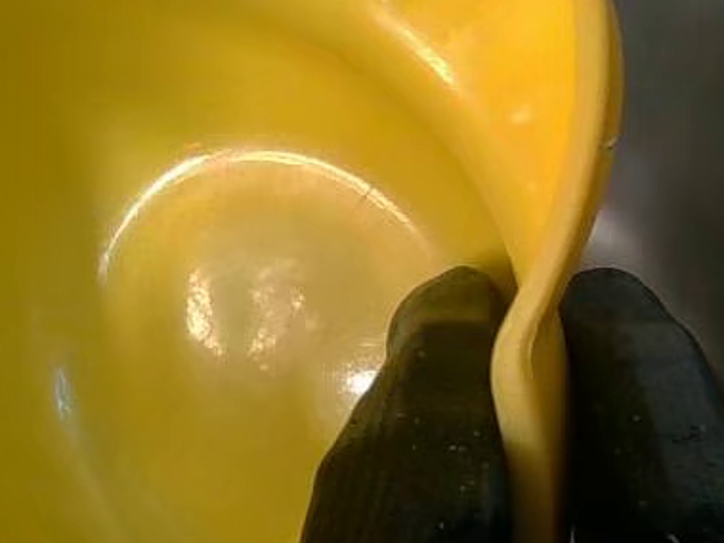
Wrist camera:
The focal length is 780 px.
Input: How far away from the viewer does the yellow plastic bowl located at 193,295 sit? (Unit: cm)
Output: Roughly 13 centimetres from the viewpoint.
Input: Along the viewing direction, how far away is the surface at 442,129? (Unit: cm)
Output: Roughly 9 centimetres from the viewpoint.
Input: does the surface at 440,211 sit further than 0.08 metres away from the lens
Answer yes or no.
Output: Yes.
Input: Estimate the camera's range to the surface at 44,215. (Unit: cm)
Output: The depth is 12 centimetres.
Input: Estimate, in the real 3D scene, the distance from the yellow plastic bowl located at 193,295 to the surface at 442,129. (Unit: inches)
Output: ~2 inches
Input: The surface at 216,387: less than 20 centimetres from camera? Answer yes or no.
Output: Yes.
